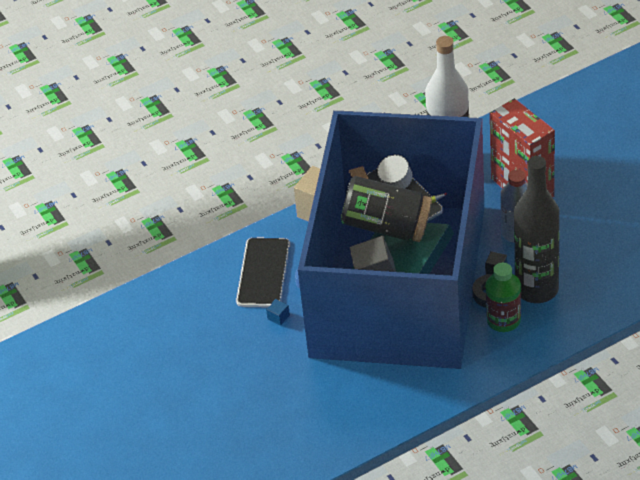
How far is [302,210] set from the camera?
375.7 cm

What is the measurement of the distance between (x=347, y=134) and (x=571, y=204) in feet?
1.40

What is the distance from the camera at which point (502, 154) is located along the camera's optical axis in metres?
3.73

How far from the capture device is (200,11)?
5.54 m

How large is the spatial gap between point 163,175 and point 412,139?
156.2 centimetres

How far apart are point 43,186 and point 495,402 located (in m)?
1.95

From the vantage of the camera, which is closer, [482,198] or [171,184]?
[482,198]

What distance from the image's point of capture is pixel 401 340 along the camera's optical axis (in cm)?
347.5

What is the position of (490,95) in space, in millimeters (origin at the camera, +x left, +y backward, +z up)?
(-426, -5227, 361)

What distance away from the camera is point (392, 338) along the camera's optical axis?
3.48m

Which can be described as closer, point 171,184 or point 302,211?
point 302,211

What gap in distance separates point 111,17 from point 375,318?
231.4 cm

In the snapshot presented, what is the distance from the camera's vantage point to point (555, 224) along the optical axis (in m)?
3.47

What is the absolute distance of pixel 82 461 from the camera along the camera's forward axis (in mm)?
3430

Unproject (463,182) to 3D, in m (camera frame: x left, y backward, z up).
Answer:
(-0.254, -3.710, 0.102)

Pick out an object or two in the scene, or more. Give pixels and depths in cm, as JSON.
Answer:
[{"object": "cap", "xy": [395, 172], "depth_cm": 360.2}]

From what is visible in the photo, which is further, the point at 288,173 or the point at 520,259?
the point at 288,173

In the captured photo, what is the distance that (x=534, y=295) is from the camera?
3.58 metres
